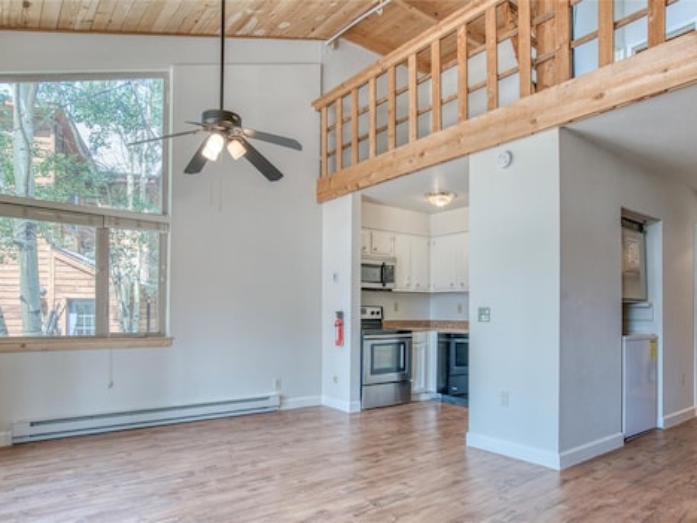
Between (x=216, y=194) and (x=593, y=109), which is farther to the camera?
(x=216, y=194)

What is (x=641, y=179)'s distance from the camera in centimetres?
480

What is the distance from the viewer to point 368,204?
6.59 m

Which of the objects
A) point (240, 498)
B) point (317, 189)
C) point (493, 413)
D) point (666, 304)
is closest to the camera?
point (240, 498)

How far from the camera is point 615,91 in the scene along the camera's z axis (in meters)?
3.37

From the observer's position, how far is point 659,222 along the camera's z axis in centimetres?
509

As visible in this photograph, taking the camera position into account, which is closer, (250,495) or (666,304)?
(250,495)

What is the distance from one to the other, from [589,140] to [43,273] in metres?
4.86

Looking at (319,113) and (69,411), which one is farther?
(319,113)

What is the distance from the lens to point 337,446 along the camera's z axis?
447 centimetres

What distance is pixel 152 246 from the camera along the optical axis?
5.50 metres

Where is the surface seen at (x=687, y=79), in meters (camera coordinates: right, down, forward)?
(2.00, -1.07, 3.03)

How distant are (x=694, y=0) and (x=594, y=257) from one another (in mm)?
2217

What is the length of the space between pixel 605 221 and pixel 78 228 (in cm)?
474

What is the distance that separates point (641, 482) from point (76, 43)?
6.04 m

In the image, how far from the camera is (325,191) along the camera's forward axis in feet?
20.6

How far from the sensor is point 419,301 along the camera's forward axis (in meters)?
7.44

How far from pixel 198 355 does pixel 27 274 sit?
1.71 metres

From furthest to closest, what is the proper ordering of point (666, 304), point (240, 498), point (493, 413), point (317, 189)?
1. point (317, 189)
2. point (666, 304)
3. point (493, 413)
4. point (240, 498)

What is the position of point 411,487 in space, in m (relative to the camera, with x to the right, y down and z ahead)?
(0.41, 1.47, 3.43)

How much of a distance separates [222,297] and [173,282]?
53 centimetres

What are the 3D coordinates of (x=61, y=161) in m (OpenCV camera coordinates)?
(-2.68, -0.94, 5.12)

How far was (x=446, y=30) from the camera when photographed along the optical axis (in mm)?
4552
